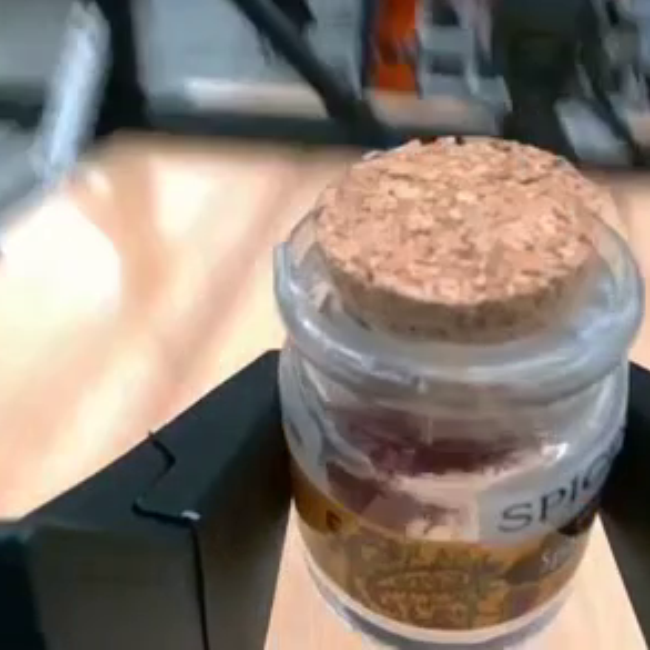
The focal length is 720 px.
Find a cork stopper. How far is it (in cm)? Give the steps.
Location: (458, 218)
Opposite edges: (316, 240), (597, 240)
Size in the image = 597 - 316 = 281 px
Actual size ≈ 2.9 cm
Distance = focal length × actual size / size in the image = 720 × 2.9 / 281 = 7.4 cm
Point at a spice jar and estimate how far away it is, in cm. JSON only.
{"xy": [458, 282], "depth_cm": 6.8}
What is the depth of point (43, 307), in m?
0.401
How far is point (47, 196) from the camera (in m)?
0.544
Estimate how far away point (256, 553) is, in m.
0.078
